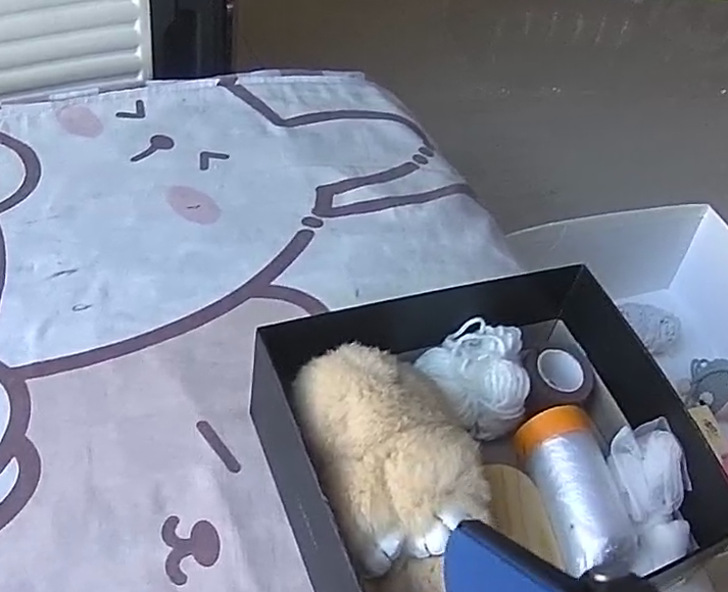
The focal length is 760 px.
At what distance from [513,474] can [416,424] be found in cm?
8.0

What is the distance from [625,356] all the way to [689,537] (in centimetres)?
10.4

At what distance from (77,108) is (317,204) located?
21.8cm

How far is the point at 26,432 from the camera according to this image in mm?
373

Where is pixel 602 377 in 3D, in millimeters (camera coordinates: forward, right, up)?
(428, 141, -44)

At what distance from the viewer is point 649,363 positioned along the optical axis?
1.273ft

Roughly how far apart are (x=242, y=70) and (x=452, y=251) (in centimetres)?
59.7

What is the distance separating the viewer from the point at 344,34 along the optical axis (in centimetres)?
111.3

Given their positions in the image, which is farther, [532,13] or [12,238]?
[532,13]

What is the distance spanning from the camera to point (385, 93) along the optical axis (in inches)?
25.83

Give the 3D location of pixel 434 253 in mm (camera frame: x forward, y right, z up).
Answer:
(518, 48, 29)

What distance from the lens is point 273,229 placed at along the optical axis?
1.682 ft

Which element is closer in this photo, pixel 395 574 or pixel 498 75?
pixel 395 574

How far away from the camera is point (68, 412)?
387mm

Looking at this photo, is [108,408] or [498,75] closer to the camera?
[108,408]

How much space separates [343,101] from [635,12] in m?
1.04

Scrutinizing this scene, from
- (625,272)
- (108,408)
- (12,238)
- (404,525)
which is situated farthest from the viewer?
(625,272)

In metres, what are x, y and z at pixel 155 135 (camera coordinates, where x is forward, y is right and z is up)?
(0.569, -0.158, 0.127)

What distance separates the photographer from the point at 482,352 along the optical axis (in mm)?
401

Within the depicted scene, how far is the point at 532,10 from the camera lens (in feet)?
4.24

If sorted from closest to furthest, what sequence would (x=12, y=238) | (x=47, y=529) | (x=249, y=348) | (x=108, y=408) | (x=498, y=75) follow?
1. (x=47, y=529)
2. (x=108, y=408)
3. (x=249, y=348)
4. (x=12, y=238)
5. (x=498, y=75)

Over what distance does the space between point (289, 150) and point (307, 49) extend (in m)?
0.55

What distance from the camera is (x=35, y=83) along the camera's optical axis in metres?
0.58
